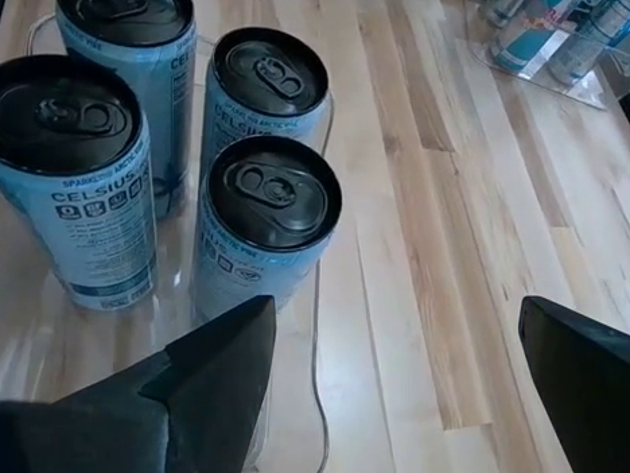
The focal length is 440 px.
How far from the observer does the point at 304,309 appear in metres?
0.33

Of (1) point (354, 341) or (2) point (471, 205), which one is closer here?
(1) point (354, 341)

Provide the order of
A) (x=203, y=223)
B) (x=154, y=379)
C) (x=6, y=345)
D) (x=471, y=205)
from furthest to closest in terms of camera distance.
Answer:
(x=471, y=205) > (x=6, y=345) > (x=203, y=223) > (x=154, y=379)

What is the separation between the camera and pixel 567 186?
1.567 ft

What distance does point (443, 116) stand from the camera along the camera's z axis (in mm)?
470

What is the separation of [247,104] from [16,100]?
0.08 metres

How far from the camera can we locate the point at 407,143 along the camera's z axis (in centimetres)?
43.5

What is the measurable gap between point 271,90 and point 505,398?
29.5 cm

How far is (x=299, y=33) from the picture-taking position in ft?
1.52

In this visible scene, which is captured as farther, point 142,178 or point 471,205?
point 471,205

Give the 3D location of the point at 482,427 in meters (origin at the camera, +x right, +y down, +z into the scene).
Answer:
(0.128, 0.146, 0.322)

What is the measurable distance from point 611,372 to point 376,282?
11.26 inches

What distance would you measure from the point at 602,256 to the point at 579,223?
43mm

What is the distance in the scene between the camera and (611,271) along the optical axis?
436 millimetres

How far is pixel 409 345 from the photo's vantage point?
1.106ft

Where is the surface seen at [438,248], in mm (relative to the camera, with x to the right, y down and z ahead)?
(111, 11, 387)

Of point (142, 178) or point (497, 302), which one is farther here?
point (497, 302)

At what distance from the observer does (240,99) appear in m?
0.20

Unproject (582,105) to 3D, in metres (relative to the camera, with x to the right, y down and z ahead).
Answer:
(0.362, -0.178, 0.562)

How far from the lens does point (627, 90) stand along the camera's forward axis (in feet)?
1.91

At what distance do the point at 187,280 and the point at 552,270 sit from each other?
0.34m

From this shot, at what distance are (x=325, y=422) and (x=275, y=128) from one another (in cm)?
20.0

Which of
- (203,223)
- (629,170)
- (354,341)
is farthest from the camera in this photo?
(629,170)
